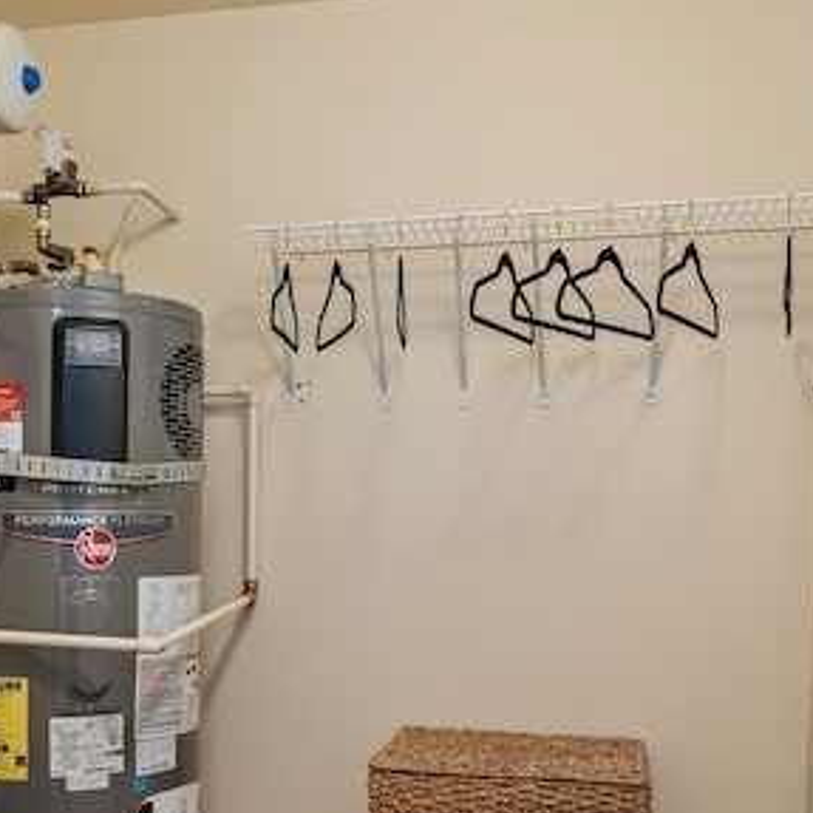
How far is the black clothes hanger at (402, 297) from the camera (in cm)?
253.1
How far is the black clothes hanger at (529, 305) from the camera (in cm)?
240.6
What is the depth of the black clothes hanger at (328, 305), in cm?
256.6
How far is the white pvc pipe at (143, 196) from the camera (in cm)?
255.8
